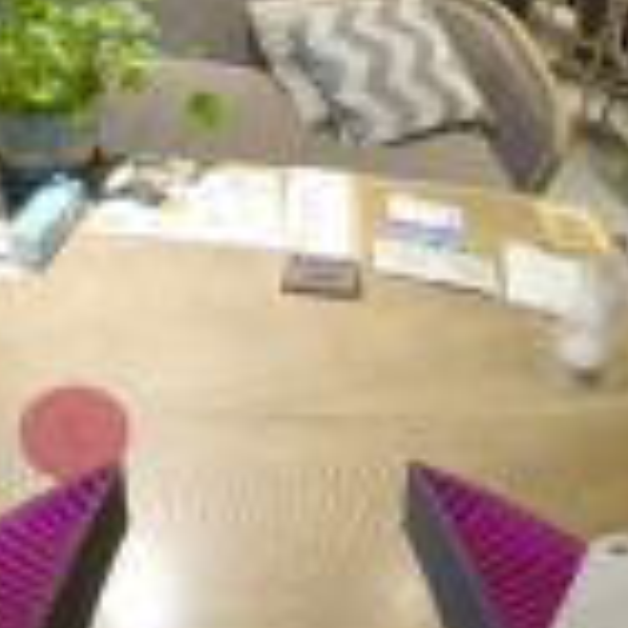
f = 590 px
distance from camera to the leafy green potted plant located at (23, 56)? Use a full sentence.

The distance between the camera and the leafy green potted plant located at (23, 56) comes out to 49.5 cm.

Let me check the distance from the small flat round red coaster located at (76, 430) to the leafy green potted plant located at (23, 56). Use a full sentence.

Measured in 3D, the distance from the small flat round red coaster located at (76, 430) to the leafy green potted plant located at (23, 56) is 37.3 cm.

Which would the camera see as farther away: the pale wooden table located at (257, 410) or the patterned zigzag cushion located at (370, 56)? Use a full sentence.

Comparing how far the pale wooden table located at (257, 410) and the patterned zigzag cushion located at (370, 56) are from the camera, the farther is the patterned zigzag cushion.

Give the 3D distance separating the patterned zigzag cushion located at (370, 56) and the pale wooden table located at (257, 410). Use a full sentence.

From the patterned zigzag cushion located at (370, 56) to the pale wooden table located at (257, 410) it is 105.9 cm.

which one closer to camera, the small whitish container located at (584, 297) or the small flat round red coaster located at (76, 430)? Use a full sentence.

Out of the small whitish container located at (584, 297) and the small flat round red coaster located at (76, 430), closest to the camera is the small flat round red coaster.

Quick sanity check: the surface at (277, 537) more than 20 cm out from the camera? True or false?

True.

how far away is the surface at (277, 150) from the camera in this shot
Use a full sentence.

The surface at (277, 150) has a depth from the camera of 120.2 cm.

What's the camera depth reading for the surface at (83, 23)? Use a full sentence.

The surface at (83, 23) appears at a camera distance of 50.1 cm.

